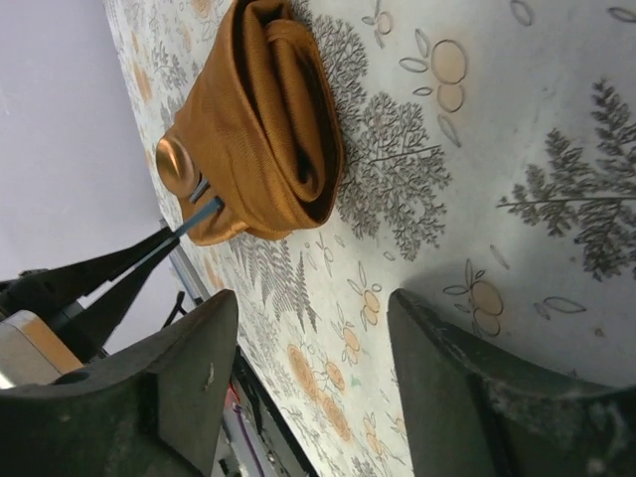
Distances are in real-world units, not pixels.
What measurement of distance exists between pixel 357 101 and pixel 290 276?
0.417 ft

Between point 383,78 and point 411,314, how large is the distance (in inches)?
2.59

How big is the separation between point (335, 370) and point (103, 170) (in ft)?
1.82

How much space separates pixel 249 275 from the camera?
12.63 inches

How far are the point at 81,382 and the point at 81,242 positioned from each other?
69.1cm

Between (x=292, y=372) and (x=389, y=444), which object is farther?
(x=292, y=372)

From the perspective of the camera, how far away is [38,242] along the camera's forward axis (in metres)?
0.64

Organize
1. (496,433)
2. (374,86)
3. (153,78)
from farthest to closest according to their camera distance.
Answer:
(153,78), (374,86), (496,433)

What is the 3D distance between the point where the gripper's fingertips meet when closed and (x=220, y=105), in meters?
0.10

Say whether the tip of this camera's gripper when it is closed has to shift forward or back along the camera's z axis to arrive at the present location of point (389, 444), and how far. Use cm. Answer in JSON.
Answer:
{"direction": "forward", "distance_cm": 5.0}

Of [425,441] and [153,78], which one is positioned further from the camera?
[153,78]

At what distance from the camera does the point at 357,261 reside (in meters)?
0.17

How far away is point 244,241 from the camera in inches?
11.86

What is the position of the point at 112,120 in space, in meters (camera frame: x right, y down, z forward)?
(-0.296, -0.170, 0.615)

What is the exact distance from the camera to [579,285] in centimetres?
8.9

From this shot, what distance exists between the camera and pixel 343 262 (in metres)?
0.18

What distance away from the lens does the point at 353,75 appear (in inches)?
5.20

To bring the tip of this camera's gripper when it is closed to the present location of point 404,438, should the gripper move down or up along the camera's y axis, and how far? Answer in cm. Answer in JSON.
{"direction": "down", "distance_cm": 6.6}

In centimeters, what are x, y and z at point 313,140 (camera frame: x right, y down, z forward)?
(-0.2, -3.2, 14.0)

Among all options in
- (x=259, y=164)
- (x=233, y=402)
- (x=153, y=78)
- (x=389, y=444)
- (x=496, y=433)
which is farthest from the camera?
(x=233, y=402)

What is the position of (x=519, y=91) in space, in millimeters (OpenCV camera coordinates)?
(41, -30, 87)

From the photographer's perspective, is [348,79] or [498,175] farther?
[348,79]

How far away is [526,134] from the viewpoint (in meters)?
0.09

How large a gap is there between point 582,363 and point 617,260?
2.7 centimetres

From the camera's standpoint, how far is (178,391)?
8.4 centimetres

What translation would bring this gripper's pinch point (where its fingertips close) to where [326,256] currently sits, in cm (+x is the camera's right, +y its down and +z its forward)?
(0.5, -1.2, 4.2)

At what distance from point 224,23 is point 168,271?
69.7cm
